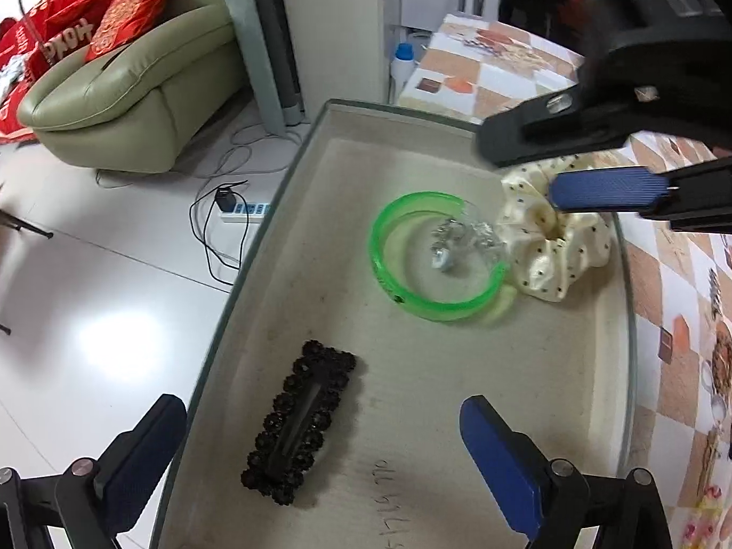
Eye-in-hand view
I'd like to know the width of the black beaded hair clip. 2.5 centimetres
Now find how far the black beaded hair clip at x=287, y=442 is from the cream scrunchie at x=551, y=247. 17.4 centimetres
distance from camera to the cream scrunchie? 15.1 centimetres
